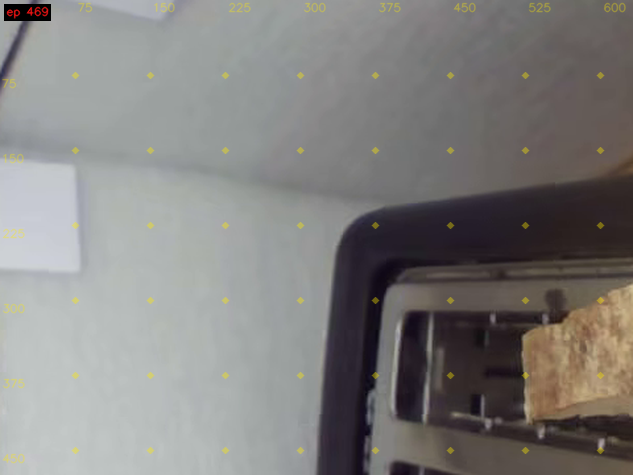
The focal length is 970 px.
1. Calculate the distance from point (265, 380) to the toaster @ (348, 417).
Around 126 millimetres.
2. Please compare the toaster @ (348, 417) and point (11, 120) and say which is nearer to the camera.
The toaster @ (348, 417).
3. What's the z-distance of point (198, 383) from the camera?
Around 624 millimetres.
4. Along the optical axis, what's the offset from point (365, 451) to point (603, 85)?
Around 135 millimetres.
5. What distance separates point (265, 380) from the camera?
Around 649 millimetres.
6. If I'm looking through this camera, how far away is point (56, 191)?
Around 635 millimetres.
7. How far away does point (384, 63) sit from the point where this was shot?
Around 609 millimetres.
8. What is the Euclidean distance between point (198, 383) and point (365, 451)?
Around 144 millimetres.
